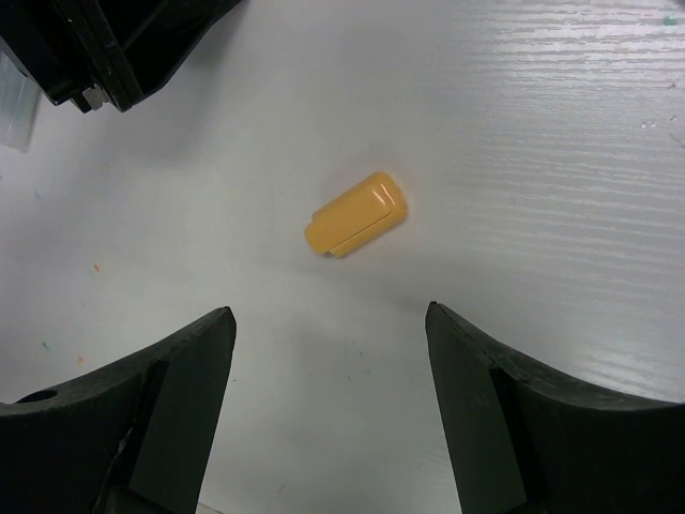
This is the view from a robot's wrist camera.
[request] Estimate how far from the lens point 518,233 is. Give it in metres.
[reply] 0.178m.
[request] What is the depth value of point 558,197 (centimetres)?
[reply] 17.0cm.
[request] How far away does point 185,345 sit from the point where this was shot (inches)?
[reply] 4.1in.
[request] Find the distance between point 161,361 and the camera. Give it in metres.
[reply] 0.094m.
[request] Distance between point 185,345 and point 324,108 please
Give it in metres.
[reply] 0.133m.
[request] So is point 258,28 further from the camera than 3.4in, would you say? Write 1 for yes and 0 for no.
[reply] 1
